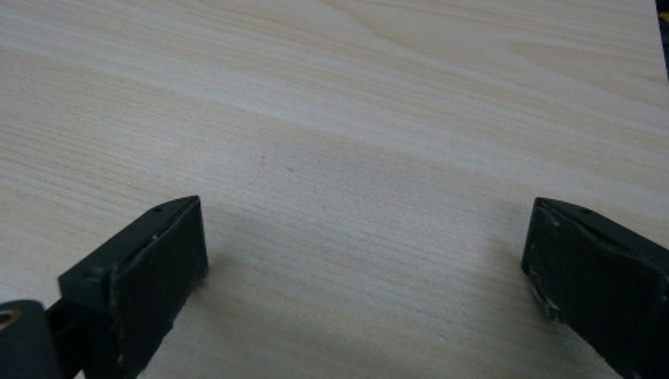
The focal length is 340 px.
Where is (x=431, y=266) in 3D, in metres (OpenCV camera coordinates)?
(0.029, 0.023, 0.103)

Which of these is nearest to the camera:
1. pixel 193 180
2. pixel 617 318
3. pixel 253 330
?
pixel 617 318

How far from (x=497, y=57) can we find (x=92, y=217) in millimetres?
162

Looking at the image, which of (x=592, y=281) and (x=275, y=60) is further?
(x=275, y=60)

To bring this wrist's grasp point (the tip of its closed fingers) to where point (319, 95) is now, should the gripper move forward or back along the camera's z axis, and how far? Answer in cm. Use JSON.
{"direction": "forward", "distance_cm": 1.9}

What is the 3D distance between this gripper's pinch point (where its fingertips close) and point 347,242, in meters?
0.013

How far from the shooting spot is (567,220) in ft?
0.240

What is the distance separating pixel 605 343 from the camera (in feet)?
0.214

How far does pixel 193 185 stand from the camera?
0.375 feet

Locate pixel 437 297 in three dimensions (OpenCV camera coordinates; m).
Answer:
(0.030, 0.031, 0.099)

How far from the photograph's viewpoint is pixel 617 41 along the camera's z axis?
146mm

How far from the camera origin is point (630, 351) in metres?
0.060

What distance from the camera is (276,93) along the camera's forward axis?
0.132 meters

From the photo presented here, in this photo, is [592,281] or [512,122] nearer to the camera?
[592,281]

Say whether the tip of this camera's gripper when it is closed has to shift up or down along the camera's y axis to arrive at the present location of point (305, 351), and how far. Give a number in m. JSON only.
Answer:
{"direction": "down", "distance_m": 0.037}

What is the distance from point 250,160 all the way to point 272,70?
4.2cm

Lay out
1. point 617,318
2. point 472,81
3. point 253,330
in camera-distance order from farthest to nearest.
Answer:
1. point 472,81
2. point 253,330
3. point 617,318

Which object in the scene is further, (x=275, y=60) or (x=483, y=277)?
(x=275, y=60)

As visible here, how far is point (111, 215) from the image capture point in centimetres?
10.9

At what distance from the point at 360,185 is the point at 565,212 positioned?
5.8 cm

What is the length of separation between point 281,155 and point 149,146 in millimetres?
47

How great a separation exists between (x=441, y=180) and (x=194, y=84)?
100mm

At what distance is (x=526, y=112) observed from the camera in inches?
5.07

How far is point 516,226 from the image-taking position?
109 millimetres

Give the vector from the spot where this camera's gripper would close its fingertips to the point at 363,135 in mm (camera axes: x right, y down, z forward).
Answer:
(2, -26, 11)

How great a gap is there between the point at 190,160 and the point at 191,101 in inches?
1.03

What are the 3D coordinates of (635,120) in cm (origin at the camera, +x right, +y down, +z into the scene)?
(11.3, -2.6, 12.8)
